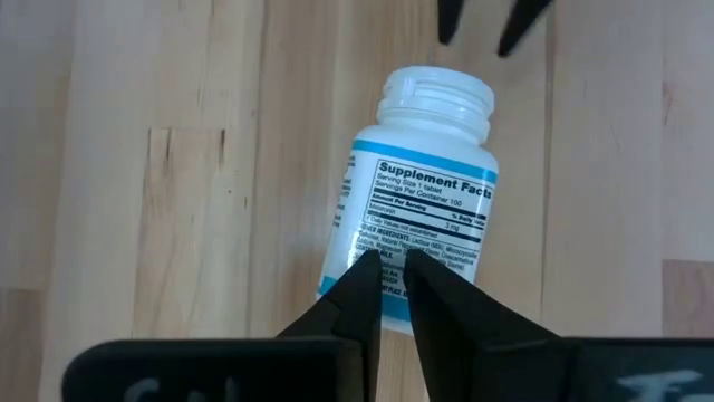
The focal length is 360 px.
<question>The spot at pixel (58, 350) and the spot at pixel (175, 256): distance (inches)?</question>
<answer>around 2.8 in</answer>
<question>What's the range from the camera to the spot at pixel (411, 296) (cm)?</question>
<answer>around 9.9 cm</answer>
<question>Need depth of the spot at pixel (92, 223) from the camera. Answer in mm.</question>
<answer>around 165 mm</answer>
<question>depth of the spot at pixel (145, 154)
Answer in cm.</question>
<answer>around 16.3 cm</answer>
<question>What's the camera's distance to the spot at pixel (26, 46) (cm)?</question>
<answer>around 17.4 cm</answer>
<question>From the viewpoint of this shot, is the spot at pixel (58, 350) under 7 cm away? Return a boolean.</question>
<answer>false</answer>
